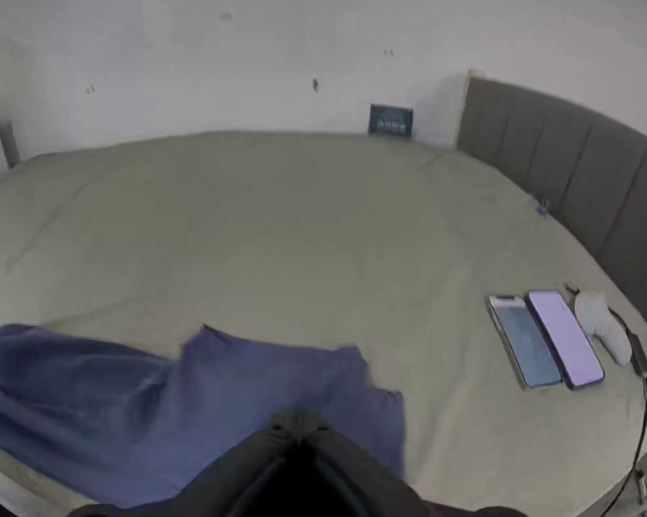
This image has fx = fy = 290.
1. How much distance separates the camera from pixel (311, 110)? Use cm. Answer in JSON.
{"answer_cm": 105.8}
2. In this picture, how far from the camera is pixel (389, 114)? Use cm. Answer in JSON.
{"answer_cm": 107.1}
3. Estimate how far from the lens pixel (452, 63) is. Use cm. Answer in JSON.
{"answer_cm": 94.0}
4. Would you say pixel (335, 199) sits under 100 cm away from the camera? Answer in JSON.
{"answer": true}
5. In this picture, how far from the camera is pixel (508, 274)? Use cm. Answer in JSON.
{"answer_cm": 36.8}
